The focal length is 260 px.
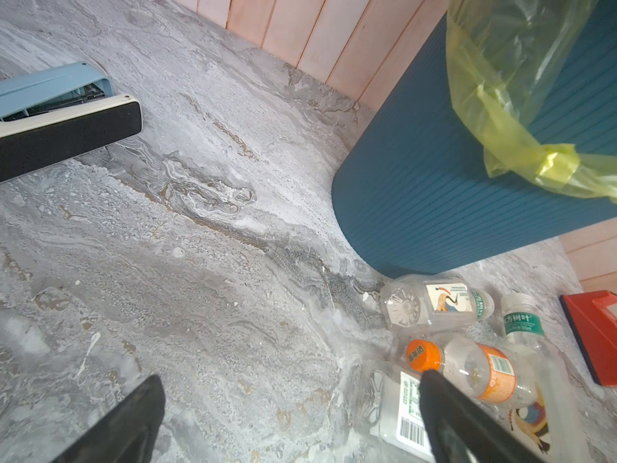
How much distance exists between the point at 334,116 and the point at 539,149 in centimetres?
34.3

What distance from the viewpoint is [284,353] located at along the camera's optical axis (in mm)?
244

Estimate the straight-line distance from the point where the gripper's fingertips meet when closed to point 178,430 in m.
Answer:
0.15

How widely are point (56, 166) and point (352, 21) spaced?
1.535 feet

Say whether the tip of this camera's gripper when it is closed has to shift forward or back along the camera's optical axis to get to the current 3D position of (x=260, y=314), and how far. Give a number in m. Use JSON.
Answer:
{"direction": "forward", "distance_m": 0.157}

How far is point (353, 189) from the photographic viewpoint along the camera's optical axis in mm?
321

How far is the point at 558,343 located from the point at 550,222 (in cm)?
41.2

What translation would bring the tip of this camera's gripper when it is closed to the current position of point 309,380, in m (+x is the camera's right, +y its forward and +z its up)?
(0.008, 0.152, -0.079)

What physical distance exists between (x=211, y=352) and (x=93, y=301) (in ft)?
0.33

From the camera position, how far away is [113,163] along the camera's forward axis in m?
0.24

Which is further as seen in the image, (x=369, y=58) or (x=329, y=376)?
(x=369, y=58)

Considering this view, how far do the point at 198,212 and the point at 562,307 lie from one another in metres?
0.70

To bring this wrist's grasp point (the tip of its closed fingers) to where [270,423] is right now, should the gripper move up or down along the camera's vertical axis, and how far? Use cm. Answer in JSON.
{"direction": "down", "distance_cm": 9.8}

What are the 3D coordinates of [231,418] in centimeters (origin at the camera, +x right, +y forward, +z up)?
(-6.2, 20.2, -14.1)

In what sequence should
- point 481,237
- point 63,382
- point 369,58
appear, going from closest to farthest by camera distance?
point 63,382, point 481,237, point 369,58

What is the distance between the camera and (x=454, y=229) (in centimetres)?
25.4

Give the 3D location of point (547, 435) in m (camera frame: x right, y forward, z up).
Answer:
(0.257, 0.291, -0.205)

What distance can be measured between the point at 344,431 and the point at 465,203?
0.22 meters

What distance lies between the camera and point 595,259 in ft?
2.22

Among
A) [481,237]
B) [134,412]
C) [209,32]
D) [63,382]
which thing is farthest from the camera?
[209,32]

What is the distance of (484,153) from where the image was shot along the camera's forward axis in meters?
0.20

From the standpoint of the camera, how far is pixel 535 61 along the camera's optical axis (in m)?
0.16

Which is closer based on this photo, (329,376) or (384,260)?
(329,376)

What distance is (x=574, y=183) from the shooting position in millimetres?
154

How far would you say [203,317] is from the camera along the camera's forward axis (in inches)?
8.80

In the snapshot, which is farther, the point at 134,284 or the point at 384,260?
the point at 384,260

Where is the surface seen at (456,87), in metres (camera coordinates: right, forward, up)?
(0.106, 0.198, 0.097)
